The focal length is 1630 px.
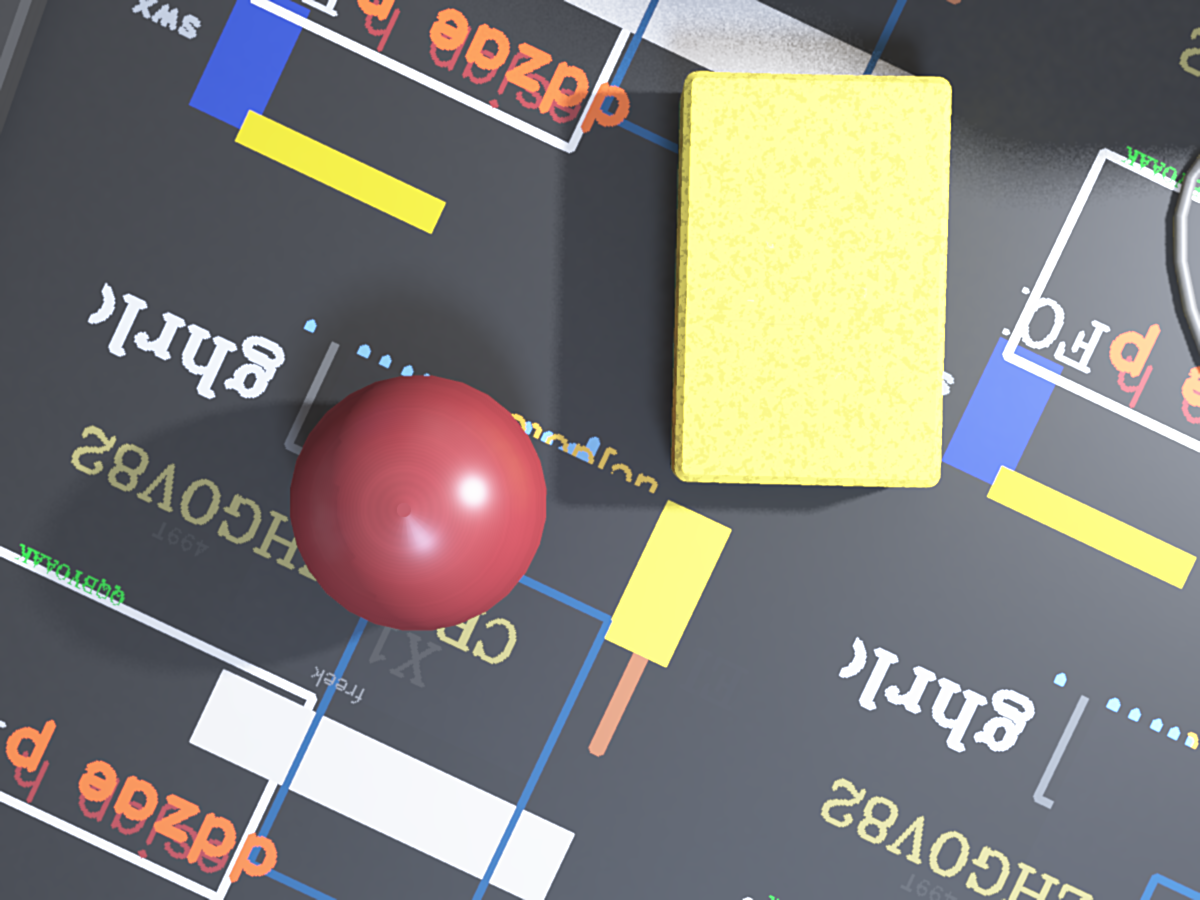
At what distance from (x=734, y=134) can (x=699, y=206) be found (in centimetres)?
2.1

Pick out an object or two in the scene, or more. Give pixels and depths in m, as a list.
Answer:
- sponge (810,279): 0.428 m

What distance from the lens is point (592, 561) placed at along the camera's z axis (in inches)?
18.10

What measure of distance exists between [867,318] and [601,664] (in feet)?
0.402

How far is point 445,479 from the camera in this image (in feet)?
1.295

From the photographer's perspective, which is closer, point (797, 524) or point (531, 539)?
point (531, 539)

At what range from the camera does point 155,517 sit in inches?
18.09

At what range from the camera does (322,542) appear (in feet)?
1.318

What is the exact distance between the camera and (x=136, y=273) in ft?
1.503

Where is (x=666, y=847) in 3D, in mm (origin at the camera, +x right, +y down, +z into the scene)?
(19, 113, 462)

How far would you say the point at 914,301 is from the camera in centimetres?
42.8

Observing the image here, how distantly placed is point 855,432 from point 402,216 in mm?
140

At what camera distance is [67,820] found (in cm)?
46.1

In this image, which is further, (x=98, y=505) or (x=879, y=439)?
(x=98, y=505)

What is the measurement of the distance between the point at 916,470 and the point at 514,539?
4.27 inches

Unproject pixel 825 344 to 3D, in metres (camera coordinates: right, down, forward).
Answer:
(0.059, -0.028, 0.428)

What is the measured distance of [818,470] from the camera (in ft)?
1.407
